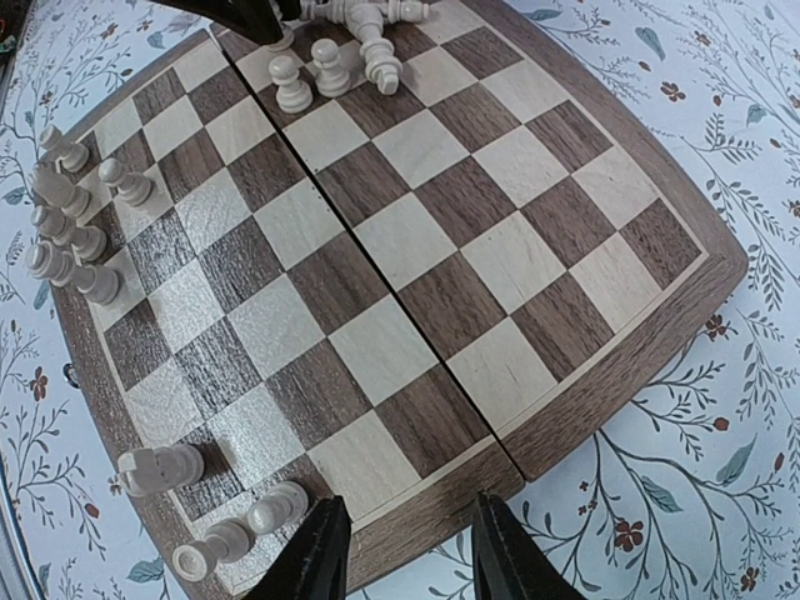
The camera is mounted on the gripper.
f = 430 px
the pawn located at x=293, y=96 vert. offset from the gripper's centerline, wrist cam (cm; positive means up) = +9.5
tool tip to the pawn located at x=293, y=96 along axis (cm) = 13.0
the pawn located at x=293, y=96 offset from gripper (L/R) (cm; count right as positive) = -4.9
